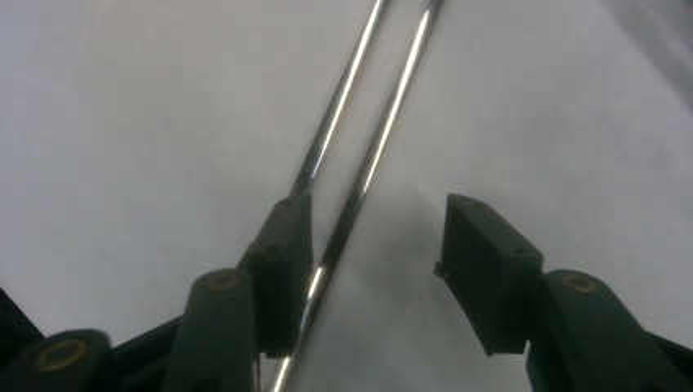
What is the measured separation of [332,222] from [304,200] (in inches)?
1.17

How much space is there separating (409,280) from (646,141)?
9.2 cm

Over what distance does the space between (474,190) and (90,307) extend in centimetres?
13.9

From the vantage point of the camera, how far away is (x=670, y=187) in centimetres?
11.9

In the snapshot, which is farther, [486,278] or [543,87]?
[543,87]

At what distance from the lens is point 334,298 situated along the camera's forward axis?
0.12m

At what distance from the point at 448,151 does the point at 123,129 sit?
0.363 feet

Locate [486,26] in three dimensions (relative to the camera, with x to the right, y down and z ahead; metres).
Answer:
(0.047, -0.056, 0.118)

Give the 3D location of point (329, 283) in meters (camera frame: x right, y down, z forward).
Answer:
(-0.006, 0.030, 0.122)

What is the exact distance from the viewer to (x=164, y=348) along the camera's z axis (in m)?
0.06

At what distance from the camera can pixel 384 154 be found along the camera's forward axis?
0.12 metres

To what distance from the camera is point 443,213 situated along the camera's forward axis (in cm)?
12.0

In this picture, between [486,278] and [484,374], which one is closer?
[486,278]

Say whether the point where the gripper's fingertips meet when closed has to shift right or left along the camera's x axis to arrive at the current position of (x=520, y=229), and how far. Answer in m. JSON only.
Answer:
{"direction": "right", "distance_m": 0.050}

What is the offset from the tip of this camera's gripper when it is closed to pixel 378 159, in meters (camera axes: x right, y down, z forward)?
(0.002, -0.019, 0.007)

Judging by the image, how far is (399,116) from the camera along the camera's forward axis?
4.69 inches

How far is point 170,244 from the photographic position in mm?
122

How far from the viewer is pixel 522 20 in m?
0.12

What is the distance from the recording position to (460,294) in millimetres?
88

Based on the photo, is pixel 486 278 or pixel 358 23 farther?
pixel 358 23

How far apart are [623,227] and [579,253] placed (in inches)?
0.68

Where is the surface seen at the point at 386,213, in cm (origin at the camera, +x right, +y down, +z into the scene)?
(1.4, 0.6, 12.1)

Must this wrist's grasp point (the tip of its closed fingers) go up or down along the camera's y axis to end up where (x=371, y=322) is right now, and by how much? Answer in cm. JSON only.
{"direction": "down", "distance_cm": 3.7}

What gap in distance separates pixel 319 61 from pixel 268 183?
0.04 metres

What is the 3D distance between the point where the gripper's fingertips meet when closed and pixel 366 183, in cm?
1.3
